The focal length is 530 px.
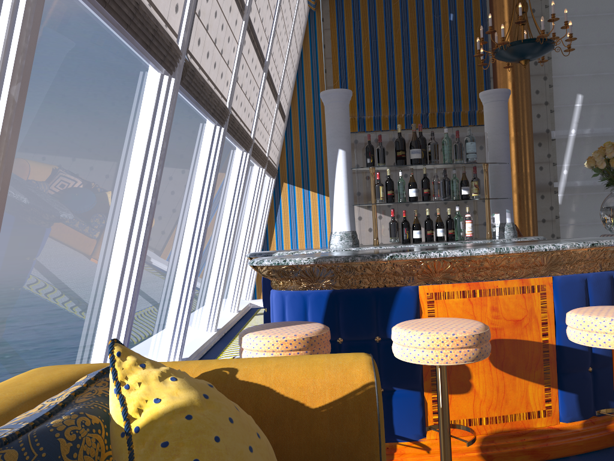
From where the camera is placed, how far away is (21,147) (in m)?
20.3

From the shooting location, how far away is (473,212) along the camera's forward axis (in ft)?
13.2

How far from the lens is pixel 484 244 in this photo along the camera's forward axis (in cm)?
306

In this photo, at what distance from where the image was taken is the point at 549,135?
360 inches

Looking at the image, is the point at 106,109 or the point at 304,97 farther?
the point at 106,109

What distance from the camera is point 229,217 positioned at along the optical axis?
243 inches

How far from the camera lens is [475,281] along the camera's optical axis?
2593mm

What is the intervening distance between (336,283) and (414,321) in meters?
0.48

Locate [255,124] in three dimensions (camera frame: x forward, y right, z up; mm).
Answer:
(6190, -737, 1297)

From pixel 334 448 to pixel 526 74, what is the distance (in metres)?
7.29

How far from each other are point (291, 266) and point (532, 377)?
1.32 metres

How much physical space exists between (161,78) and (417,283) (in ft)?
6.32

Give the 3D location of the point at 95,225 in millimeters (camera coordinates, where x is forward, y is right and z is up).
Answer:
(21614, -9055, 437)

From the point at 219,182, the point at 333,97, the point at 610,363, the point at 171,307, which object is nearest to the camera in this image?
the point at 610,363

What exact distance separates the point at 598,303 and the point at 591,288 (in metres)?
0.09

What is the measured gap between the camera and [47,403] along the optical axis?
1.00m

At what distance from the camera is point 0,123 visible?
1.68 meters

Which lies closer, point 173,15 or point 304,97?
point 173,15

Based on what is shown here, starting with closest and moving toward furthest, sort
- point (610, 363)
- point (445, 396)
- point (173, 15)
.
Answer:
point (445, 396)
point (610, 363)
point (173, 15)

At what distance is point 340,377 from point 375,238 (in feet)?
8.11

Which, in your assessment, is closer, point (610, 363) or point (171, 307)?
point (610, 363)

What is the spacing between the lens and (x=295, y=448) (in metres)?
1.28

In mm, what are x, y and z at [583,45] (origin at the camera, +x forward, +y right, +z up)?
(8974, 4464, 3206)
